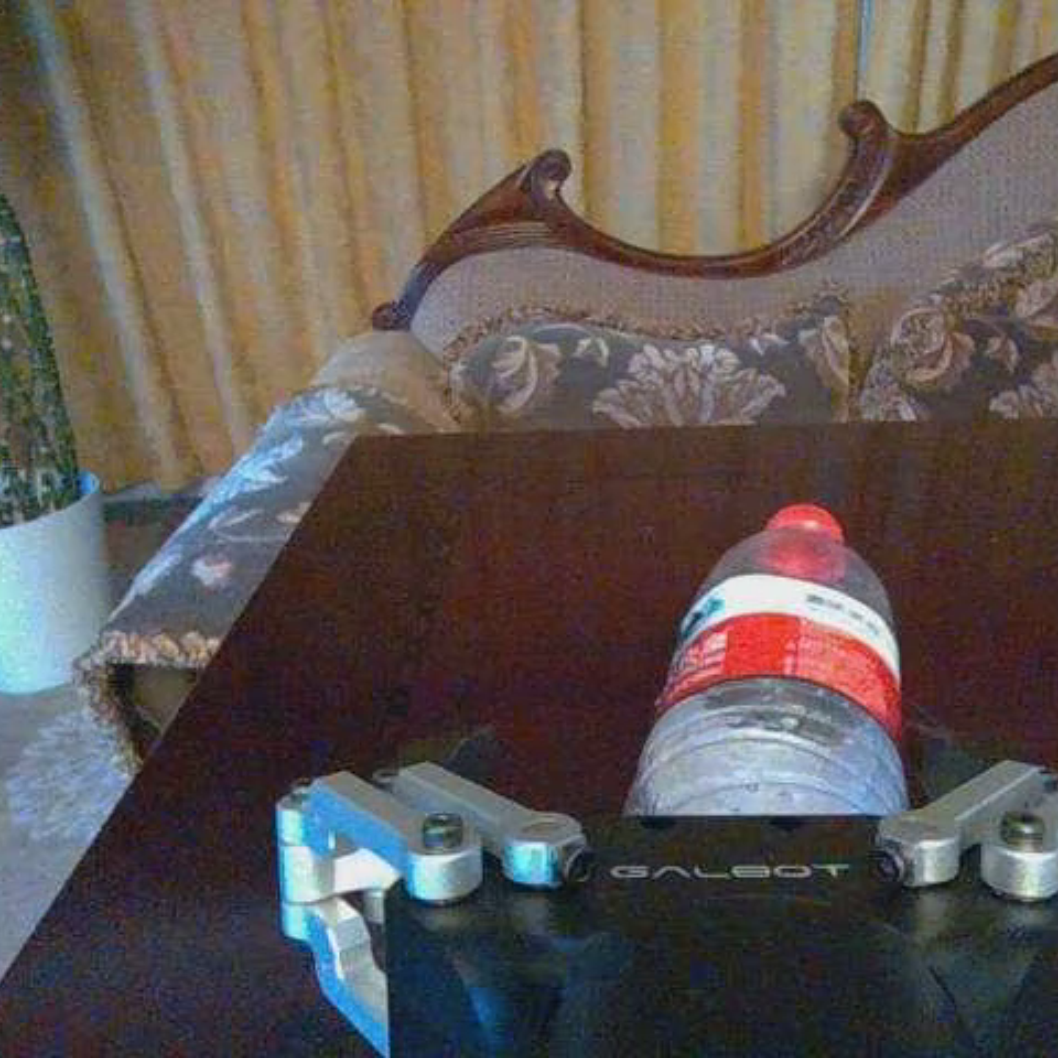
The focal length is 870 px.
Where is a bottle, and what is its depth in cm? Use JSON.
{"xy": [779, 721], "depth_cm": 19.9}
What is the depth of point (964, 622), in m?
0.346
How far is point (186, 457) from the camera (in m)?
2.231
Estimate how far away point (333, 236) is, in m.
2.050
